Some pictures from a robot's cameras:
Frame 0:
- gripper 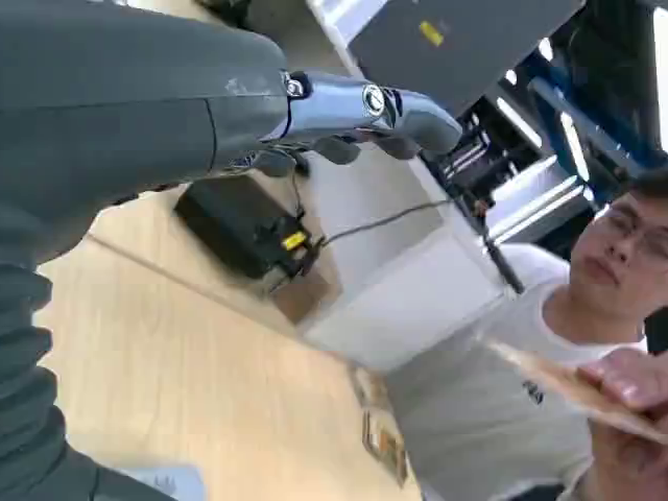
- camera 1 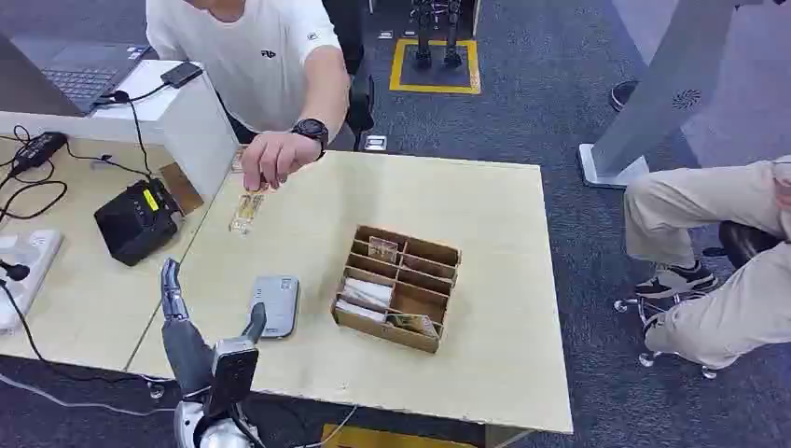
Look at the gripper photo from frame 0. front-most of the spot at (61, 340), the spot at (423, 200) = The spot at (61, 340).
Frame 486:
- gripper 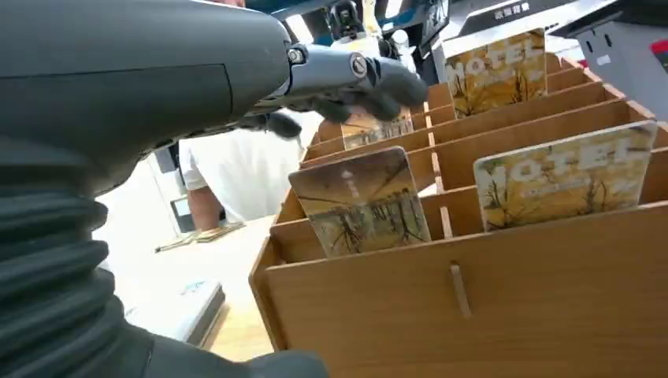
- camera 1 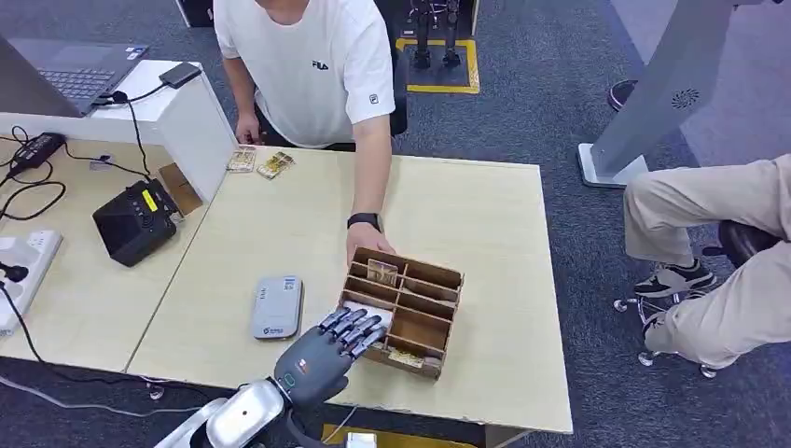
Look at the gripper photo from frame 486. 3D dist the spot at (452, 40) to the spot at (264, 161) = 6813 millimeters.
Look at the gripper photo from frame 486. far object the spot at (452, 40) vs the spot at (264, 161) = The spot at (452, 40).
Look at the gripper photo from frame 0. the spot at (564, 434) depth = 628 millimeters.
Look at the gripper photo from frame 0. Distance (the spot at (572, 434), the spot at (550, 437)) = 30 millimeters.
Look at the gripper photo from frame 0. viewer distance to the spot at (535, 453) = 642 millimeters.
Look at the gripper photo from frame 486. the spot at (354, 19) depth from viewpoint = 2124 millimeters.
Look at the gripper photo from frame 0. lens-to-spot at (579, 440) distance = 618 millimeters.
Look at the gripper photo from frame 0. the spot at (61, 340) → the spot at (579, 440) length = 645 millimeters.
